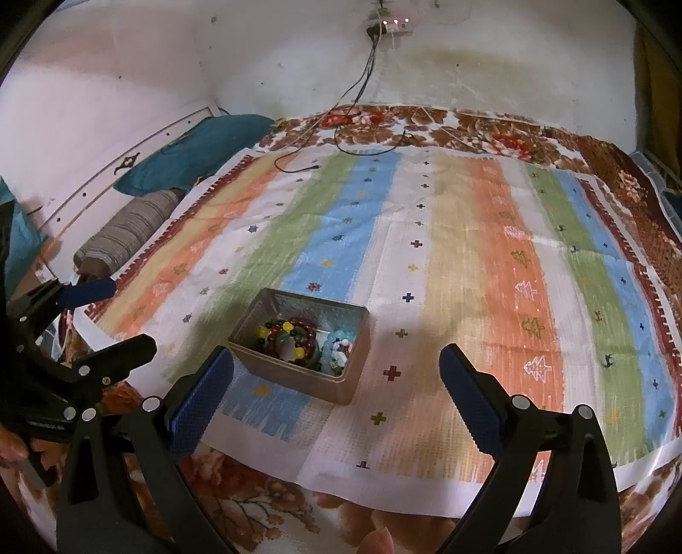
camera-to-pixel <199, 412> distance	2.9 inches
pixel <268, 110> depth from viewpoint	41.5 inches
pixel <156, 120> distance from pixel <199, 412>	52.5 inches
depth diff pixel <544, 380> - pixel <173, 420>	6.7 inches
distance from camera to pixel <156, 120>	32.2 inches
